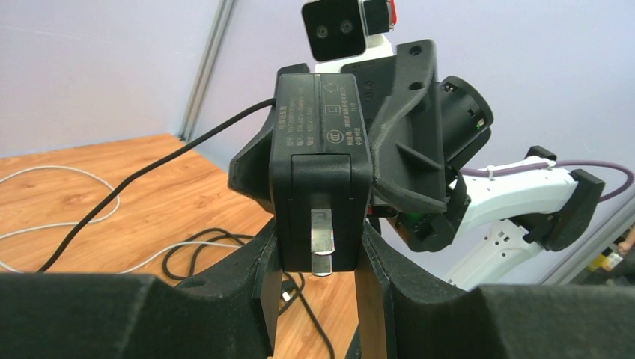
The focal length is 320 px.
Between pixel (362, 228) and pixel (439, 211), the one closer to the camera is pixel (362, 228).
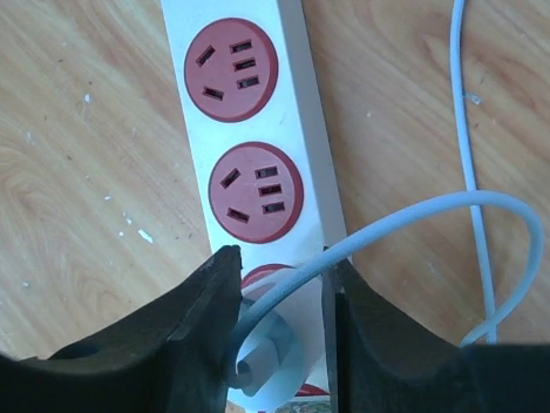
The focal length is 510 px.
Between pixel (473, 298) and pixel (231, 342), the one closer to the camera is pixel (231, 342).
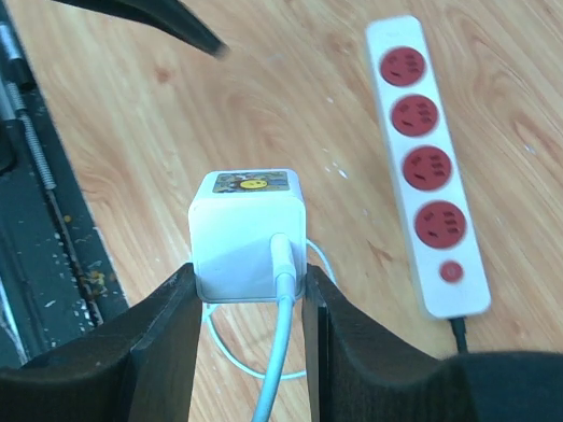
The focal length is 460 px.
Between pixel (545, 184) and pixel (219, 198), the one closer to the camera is pixel (219, 198).
